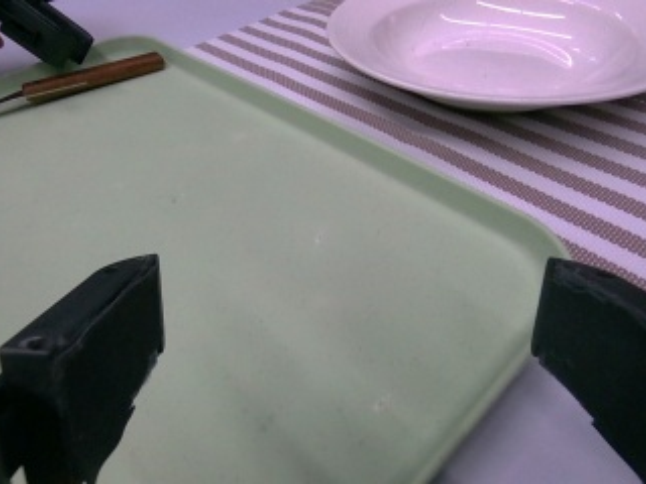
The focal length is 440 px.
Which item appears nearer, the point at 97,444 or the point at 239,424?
the point at 97,444

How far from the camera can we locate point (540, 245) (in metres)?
0.175

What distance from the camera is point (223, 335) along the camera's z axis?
0.160m

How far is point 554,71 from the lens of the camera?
27.8 centimetres

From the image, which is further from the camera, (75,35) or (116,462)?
(75,35)

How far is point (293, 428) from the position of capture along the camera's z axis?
135 millimetres

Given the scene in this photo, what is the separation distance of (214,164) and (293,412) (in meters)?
0.145

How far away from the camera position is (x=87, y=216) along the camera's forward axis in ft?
0.694

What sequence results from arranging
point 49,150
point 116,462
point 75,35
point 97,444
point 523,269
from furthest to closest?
1. point 75,35
2. point 49,150
3. point 523,269
4. point 116,462
5. point 97,444

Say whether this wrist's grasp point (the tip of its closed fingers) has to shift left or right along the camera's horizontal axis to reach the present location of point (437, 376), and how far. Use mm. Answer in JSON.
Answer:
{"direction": "right", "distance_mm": 33}

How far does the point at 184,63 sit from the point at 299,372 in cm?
26.1

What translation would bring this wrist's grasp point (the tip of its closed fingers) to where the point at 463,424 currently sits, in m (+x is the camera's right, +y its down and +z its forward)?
(0.037, 0.044, 0.016)

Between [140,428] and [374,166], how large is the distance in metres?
0.154

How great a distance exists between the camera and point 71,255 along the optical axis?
0.635 ft

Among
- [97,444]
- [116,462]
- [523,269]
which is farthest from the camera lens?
[523,269]

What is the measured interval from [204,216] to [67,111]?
0.535ft

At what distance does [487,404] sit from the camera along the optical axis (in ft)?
0.428

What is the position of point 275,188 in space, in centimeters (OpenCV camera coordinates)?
(-2.4, -2.7, 21.8)

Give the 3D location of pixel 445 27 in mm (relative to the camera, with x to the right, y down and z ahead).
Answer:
(90, -159, 327)

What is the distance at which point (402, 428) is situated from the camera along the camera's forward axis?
0.134 metres

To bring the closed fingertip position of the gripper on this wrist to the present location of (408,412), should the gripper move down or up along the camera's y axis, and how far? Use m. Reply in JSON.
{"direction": "down", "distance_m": 0.045}

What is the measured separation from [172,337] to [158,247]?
0.166 feet

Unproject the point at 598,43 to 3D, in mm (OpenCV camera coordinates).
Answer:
(174, -126, 283)

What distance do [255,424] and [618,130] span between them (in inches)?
9.47

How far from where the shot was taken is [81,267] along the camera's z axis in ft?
0.617

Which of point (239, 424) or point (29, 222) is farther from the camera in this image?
point (29, 222)

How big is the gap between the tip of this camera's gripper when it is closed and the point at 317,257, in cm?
7.2
